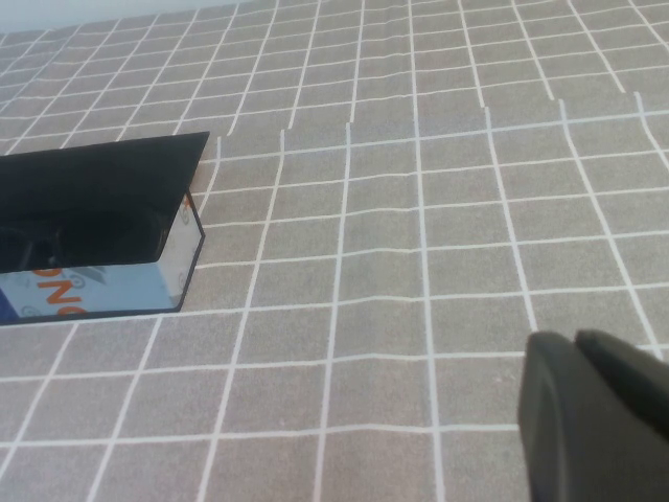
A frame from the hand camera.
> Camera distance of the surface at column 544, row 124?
Roughly 0.442 m.
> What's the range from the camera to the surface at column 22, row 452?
Looks like 0.291 m.
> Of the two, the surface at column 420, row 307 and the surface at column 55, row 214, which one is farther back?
It would be the surface at column 55, row 214.
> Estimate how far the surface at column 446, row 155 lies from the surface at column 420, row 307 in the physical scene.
Best guess: 0.147 m.
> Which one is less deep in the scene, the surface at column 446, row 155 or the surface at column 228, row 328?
The surface at column 228, row 328 is closer to the camera.
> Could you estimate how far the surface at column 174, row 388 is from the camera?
The depth is 0.306 m.
